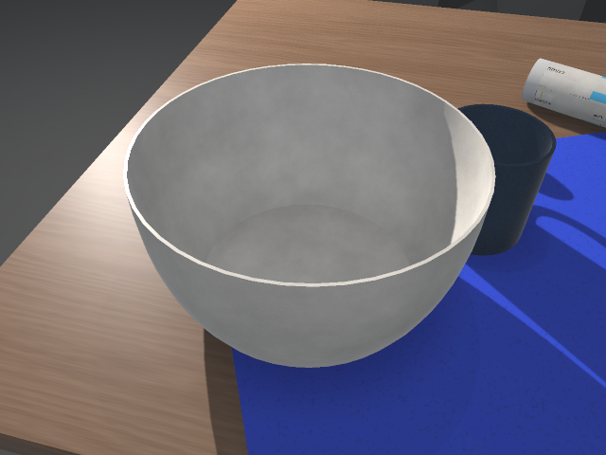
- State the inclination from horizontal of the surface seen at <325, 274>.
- 0°
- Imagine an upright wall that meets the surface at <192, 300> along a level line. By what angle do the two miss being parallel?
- 8°
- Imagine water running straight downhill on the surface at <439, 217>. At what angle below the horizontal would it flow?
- 72°
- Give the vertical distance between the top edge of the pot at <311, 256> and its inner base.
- 12.8 centimetres
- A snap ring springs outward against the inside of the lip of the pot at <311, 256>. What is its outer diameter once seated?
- 24.2 centimetres
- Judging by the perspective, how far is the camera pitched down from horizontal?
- 43°
